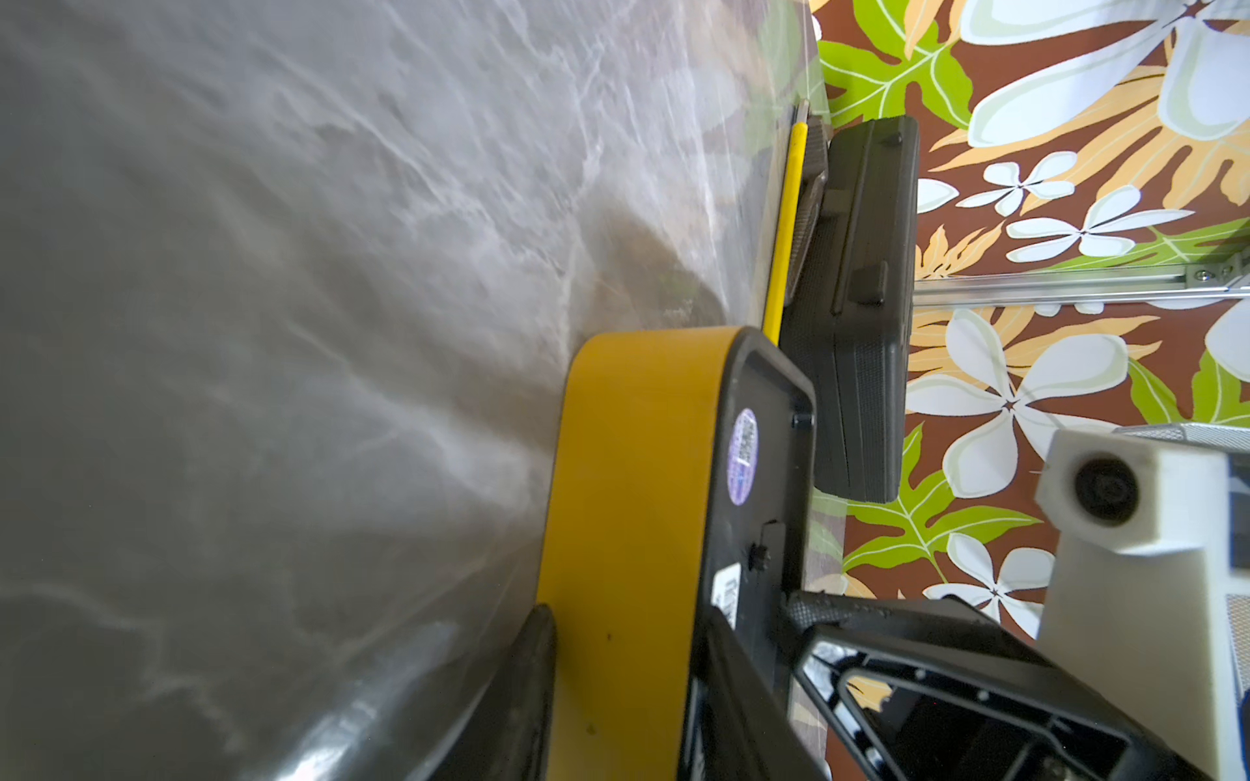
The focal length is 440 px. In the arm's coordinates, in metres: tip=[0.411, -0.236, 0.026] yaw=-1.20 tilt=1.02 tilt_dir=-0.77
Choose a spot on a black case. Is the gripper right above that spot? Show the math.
Black case: at (848, 315)
Going straight down, the gripper lands at: (547, 601)
Error right in the picture ≈ 0.202 m
Error up in the picture ≈ 0.072 m
Picture right, in the arm's axes = (cos(yaw), sin(yaw)) = (cos(-1.20), sin(-1.20)) = (0.362, -0.932)
Picture up, in the arm's axes = (-sin(yaw), cos(yaw)) = (0.932, 0.362)
Move = error right · picture right + error up · picture up = 0.202 · (0.362, -0.932) + 0.072 · (0.932, 0.362) = (0.140, -0.162) m
Goal = tip + move = (0.411, -0.236) + (0.140, -0.162) = (0.551, -0.398) m
Distance to move = √(0.140² + (-0.162)²) = 0.214 m
Lined up (within 0.02 m)? 0.214 ≥ 0.02, so no
